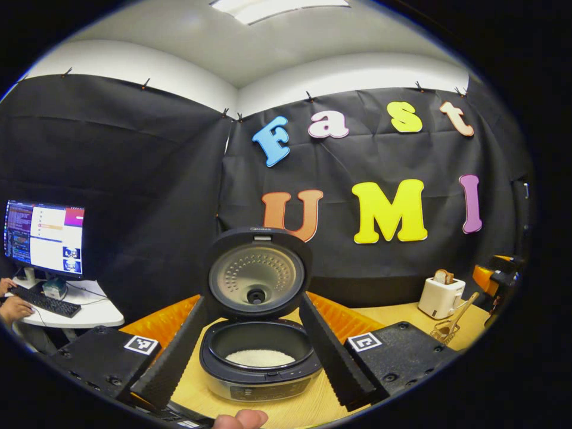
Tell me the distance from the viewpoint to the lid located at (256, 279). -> ~358mm
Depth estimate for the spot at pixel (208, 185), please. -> ~1002mm
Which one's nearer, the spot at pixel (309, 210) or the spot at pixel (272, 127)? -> The spot at pixel (309, 210)
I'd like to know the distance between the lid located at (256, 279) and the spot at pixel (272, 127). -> ~984mm
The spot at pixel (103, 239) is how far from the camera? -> ~546mm
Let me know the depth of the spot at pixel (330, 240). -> ~802mm
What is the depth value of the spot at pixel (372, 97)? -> ~757mm
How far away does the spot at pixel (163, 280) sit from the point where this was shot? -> ~754mm
